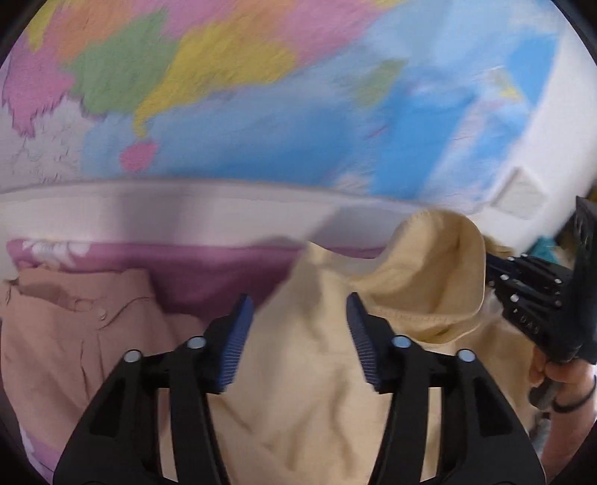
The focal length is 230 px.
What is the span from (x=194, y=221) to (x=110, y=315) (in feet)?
0.471

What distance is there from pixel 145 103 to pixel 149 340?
0.678 ft

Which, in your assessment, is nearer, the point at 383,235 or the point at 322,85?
the point at 322,85

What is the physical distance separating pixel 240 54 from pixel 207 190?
0.122 metres

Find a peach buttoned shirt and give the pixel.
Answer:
[75,335]

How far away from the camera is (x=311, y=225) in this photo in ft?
0.850

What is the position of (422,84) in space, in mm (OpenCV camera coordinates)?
(105, -133, 138)

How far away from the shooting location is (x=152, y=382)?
2.42 inches

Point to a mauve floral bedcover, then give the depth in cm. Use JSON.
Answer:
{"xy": [208, 272], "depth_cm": 25.7}

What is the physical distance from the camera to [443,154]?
201mm

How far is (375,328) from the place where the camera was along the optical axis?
0.288ft

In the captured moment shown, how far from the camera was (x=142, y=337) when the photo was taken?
0.171m

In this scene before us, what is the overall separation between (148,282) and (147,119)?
0.527ft

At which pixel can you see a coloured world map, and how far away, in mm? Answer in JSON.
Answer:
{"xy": [261, 93], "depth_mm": 140}

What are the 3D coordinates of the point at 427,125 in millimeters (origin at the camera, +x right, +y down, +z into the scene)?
(123, -111, 172)

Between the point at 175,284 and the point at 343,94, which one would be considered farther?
the point at 175,284

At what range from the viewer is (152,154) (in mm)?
154

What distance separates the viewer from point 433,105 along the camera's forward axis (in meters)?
0.154

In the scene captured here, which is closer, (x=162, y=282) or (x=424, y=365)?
(x=424, y=365)

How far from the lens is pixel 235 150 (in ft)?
0.564
